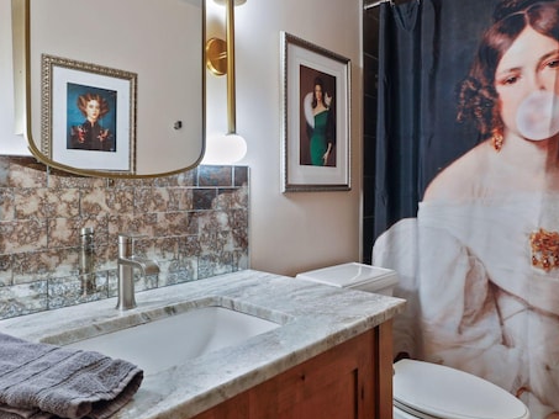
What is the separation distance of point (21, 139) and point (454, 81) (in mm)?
1693

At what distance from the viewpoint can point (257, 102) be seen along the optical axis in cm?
159

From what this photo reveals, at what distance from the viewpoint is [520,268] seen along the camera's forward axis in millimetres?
1769

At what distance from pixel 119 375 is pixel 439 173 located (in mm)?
1670

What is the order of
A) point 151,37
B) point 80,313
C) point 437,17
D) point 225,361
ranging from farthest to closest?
point 437,17 → point 151,37 → point 80,313 → point 225,361

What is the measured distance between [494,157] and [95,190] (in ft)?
5.03

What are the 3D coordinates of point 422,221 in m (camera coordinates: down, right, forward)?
(0.05, 0.65, 2.00)

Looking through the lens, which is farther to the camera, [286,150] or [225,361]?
[286,150]

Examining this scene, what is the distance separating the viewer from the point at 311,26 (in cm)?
185

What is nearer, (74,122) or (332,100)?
(74,122)

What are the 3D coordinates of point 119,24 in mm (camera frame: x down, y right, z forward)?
(-501, -433, 1126)

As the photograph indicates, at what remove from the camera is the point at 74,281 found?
106cm

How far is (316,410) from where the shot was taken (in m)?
0.91

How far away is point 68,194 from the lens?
104cm

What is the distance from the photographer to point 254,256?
1591 mm

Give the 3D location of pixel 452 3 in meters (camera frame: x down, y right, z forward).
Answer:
(-0.91, 0.75, 1.91)

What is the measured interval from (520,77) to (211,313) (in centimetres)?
149

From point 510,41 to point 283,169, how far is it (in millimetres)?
1044

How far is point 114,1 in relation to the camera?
3.64 feet

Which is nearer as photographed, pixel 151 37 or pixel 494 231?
pixel 151 37

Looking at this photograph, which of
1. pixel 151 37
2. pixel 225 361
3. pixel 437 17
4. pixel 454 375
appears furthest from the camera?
pixel 437 17

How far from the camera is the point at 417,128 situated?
203 centimetres

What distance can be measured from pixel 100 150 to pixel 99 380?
66 cm
